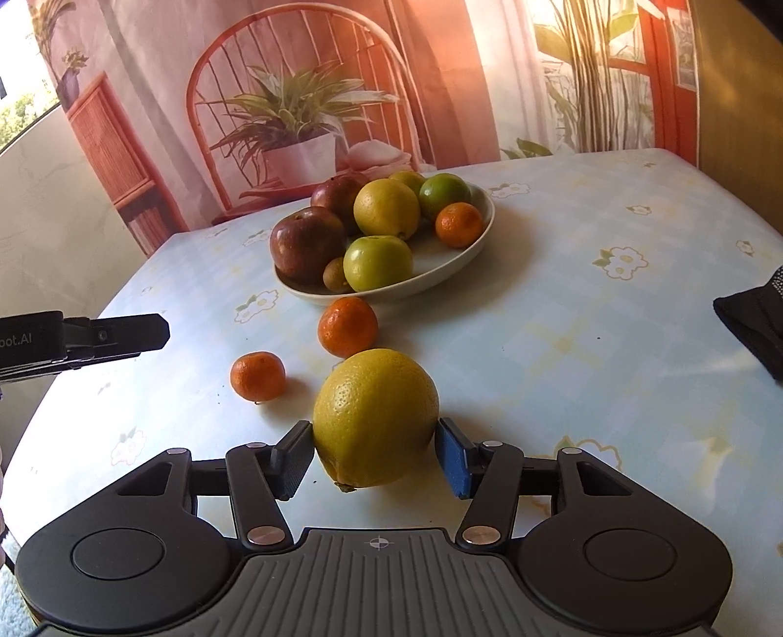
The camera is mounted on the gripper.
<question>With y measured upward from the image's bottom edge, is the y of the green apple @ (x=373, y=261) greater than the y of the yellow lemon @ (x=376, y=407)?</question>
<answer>Yes.</answer>
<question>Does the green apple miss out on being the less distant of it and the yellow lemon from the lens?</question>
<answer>Yes.</answer>
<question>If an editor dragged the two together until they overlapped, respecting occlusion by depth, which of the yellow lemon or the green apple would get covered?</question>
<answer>The green apple.</answer>
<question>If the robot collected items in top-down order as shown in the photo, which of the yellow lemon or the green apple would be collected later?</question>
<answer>The yellow lemon.</answer>
